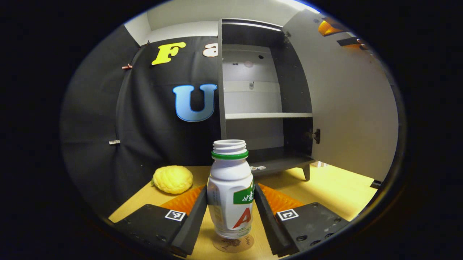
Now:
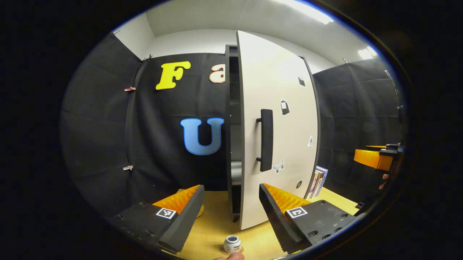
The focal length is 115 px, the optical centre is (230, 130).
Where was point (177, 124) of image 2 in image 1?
[170, 92]
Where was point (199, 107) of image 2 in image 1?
[192, 76]
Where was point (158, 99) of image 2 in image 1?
[152, 73]
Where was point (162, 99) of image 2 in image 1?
[156, 72]
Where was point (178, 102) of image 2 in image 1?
[171, 73]
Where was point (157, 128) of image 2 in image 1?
[149, 98]
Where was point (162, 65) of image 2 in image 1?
[159, 47]
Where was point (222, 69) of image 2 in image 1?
[215, 47]
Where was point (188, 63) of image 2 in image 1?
[183, 43]
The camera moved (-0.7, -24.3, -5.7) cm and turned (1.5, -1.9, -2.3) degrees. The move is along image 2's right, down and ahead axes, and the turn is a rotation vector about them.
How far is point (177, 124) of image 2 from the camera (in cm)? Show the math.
Same point in image 1: (170, 92)
Lens distortion: too large to triangulate
Depth by eye ≈ 75.2 cm
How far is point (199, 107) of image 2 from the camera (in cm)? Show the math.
Same point in image 1: (192, 76)
Lens distortion: too large to triangulate
Depth by eye ≈ 79.0 cm
